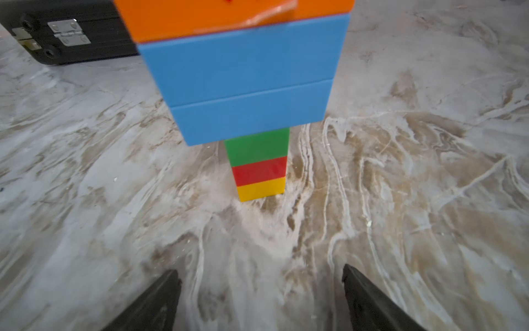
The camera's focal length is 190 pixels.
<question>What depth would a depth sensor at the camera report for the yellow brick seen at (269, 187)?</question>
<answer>approx. 12.3 cm</answer>
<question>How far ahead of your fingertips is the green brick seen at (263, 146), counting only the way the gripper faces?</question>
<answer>approx. 2.6 cm</answer>
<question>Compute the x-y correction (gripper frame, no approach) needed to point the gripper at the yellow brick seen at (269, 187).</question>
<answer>right by 0.5 cm, up by 2.3 cm</answer>
